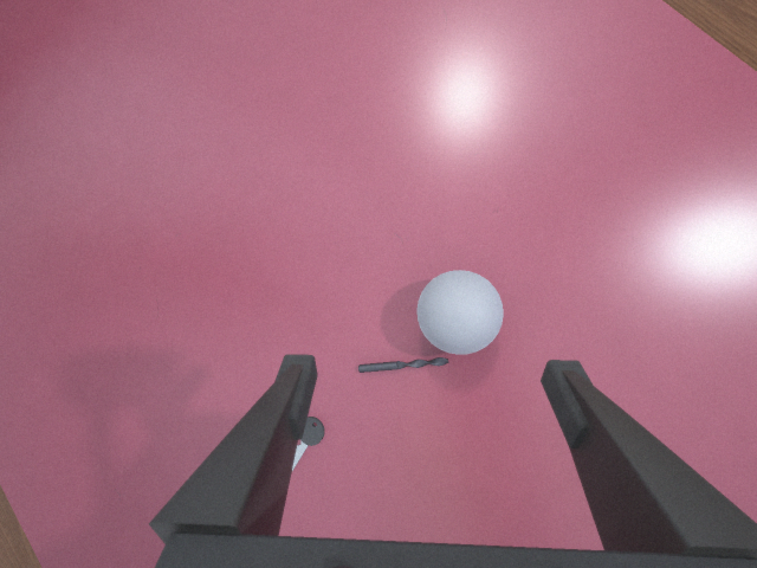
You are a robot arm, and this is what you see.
the key forward offset from the fingertips along the gripper's axis: 9 centimeters.
left or right from the gripper to the ball: Right.
measured depth of pixel (107, 430): 34 centimeters.
left/right shift for the key: 8 centimeters to the left.
jaw tip to the drill bit distance: 17 centimeters.
the ball depth along approach from fingertips: 10 centimeters.
axial distance tip to pixel (441, 279): 12 centimeters.
